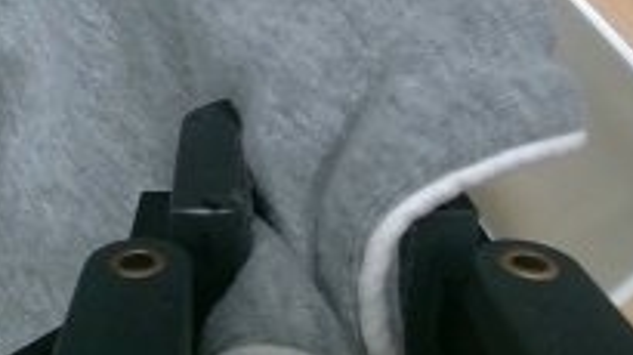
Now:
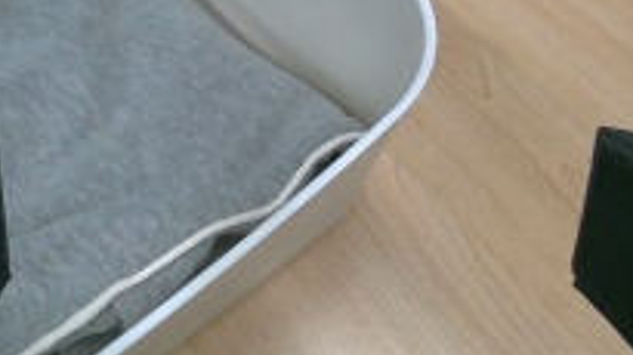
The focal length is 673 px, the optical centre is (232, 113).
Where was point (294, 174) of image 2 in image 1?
hidden
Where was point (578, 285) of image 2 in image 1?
on the gripper
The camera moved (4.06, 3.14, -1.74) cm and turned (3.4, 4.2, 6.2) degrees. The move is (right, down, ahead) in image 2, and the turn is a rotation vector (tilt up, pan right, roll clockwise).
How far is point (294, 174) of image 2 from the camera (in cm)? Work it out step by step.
Same point in image 1: hidden, so can't triangulate
Estimated depth ≈ 21.8 cm
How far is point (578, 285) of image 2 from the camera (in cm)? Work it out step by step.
Same point in image 1: it moves with the camera, so can't triangulate
Estimated depth ≈ 9.7 cm
